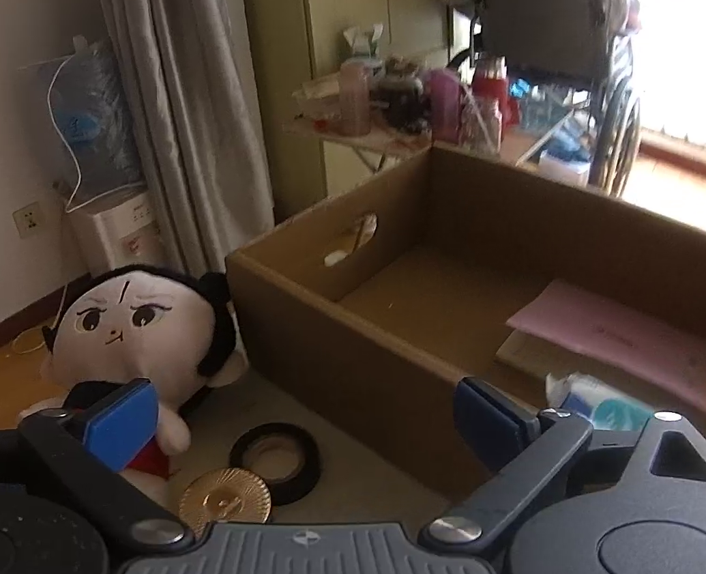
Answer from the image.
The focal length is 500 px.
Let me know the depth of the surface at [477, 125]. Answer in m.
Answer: 0.945m
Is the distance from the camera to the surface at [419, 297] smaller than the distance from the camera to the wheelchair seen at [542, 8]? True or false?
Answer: true
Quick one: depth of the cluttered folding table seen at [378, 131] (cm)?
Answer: 109.3cm
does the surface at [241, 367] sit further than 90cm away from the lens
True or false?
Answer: false
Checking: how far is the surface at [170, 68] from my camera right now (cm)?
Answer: 100.8cm
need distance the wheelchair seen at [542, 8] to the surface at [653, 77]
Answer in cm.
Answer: 98.9cm
